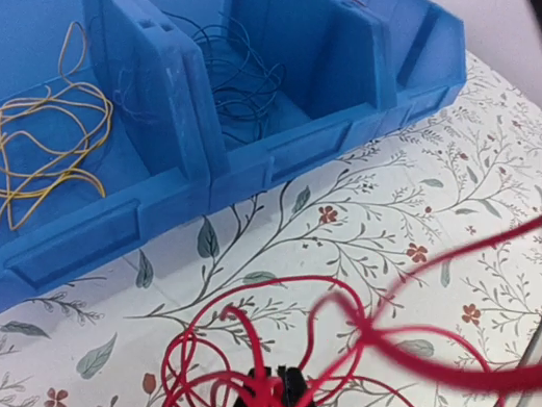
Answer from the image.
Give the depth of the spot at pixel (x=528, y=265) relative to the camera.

approx. 26.0 centimetres

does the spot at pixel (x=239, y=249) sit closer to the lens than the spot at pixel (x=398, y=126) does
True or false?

true

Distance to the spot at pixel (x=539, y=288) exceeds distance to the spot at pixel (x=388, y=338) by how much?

approx. 4.3 centimetres

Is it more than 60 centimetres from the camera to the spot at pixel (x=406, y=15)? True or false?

false

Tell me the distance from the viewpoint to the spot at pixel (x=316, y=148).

approx. 23.3 centimetres

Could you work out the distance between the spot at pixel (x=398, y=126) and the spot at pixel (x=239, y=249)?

approx. 17.9 centimetres

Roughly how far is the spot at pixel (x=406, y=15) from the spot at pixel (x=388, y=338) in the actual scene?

approx. 33.1 centimetres

